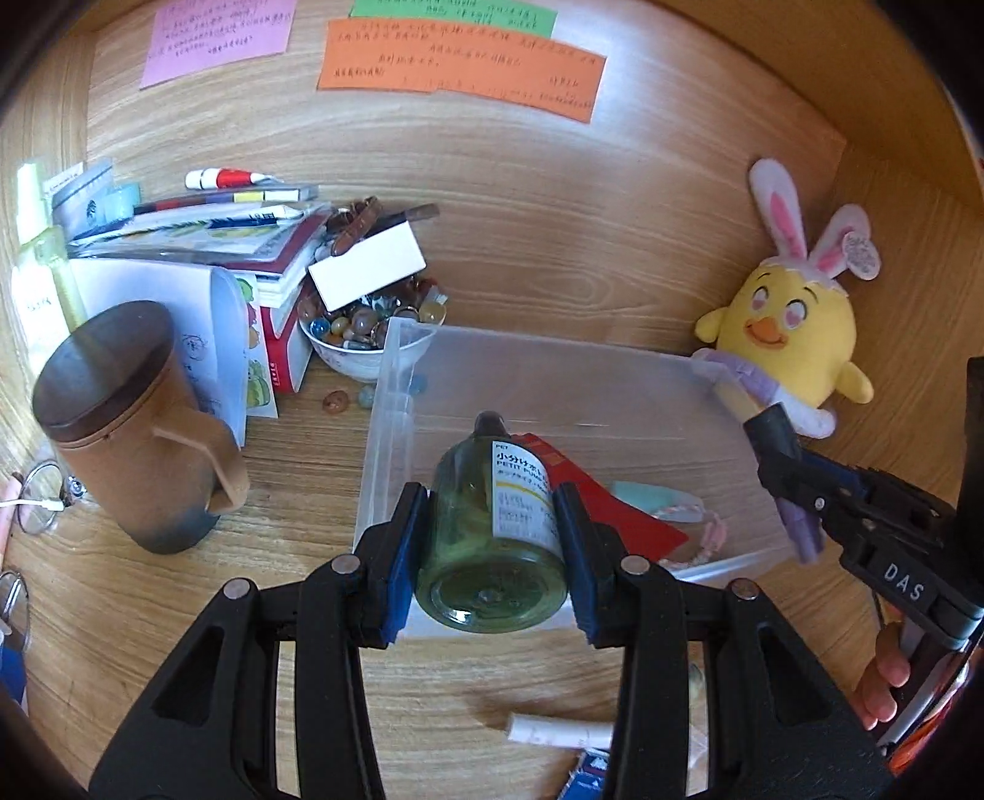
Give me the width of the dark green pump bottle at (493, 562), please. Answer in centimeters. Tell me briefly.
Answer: Best guess: 3.3 cm.
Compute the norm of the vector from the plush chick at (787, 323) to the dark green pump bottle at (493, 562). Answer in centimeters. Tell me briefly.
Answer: Just about 33.1 cm.
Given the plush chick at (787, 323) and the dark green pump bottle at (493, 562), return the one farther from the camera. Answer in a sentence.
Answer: The plush chick, it's more distant.
